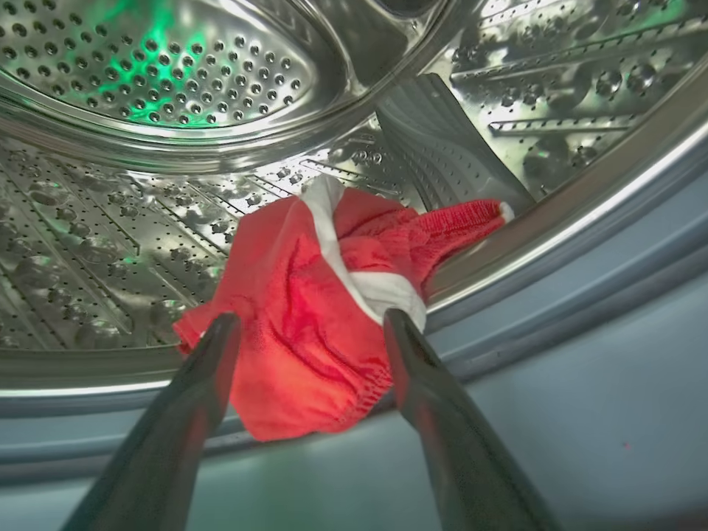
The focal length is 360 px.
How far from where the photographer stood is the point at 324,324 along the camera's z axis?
0.403 ft

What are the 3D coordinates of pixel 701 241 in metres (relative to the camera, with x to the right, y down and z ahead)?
(0.105, -0.007, 0.114)

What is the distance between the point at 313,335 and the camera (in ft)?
0.41

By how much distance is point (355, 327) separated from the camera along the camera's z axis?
0.402ft

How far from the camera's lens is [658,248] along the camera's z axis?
11.8cm

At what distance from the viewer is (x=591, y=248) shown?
0.403 ft

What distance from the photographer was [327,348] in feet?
0.40

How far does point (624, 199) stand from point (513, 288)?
0.136 feet

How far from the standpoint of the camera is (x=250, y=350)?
12.1 cm

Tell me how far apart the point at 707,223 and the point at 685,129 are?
0.03 meters

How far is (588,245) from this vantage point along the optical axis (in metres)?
0.12

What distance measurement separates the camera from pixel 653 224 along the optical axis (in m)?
0.12

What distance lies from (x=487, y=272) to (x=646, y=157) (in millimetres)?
56

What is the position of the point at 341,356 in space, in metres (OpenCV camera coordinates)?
(-0.004, 0.031, 0.122)

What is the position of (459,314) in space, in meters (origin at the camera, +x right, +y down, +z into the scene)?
(0.038, 0.018, 0.134)
